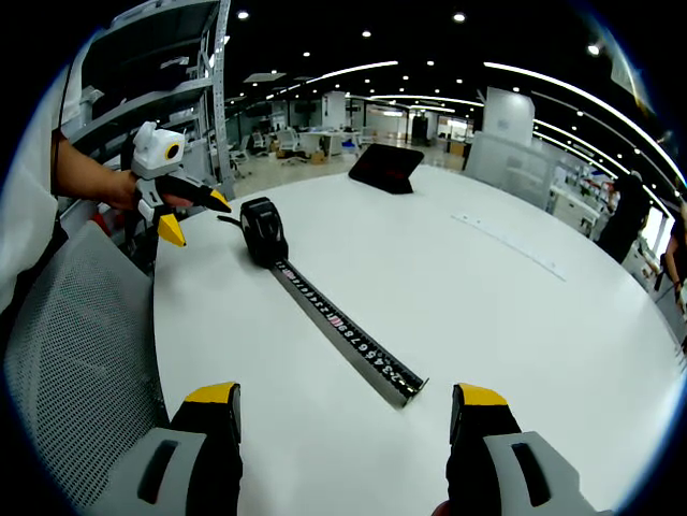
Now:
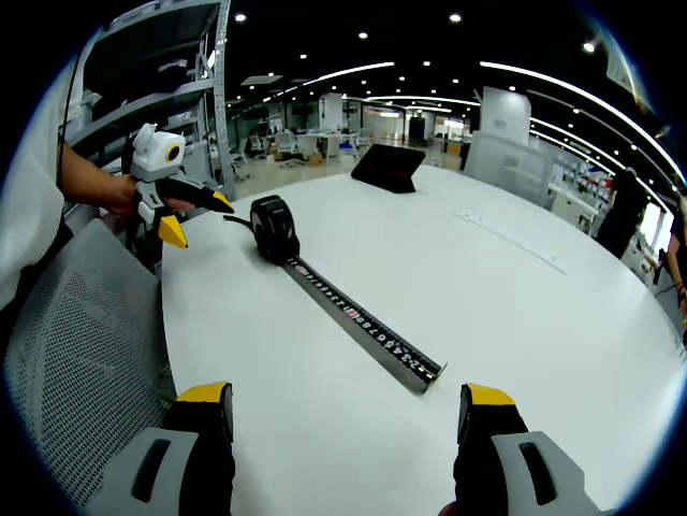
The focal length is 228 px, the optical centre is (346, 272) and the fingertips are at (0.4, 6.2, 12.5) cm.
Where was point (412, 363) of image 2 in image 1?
[393, 376]
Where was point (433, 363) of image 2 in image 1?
[415, 376]
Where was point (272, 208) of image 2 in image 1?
[259, 210]
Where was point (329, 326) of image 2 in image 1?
[313, 333]
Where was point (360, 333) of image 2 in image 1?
[341, 342]
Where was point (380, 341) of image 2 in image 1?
[361, 351]
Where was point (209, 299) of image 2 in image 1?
[202, 299]
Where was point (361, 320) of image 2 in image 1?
[343, 329]
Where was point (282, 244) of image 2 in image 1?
[270, 247]
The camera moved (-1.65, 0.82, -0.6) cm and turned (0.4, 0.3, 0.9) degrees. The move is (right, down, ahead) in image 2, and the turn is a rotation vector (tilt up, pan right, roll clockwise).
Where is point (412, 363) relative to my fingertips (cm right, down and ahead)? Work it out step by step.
Same point in image 1: (393, 376)
Lens distortion: too large to triangulate
Estimated depth ≈ 17.3 cm
Right of the camera ≈ 5.5 cm
Down from the camera ≈ 7.5 cm
Offset = (right, down, depth) − fingertips = (5.5, 7.5, 17.3) − (0.4, 6.2, 12.5) = (5.1, 1.3, 4.8) cm
Between the fingers? no
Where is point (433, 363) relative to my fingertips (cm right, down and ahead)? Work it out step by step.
Same point in image 1: (415, 376)
Lens distortion: too large to triangulate
Estimated depth ≈ 17.0 cm
Right of the camera ≈ 7.2 cm
Down from the camera ≈ 7.5 cm
Offset = (right, down, depth) − fingertips = (7.2, 7.5, 17.0) − (0.4, 6.2, 12.5) = (6.8, 1.3, 4.5) cm
Between the fingers? no
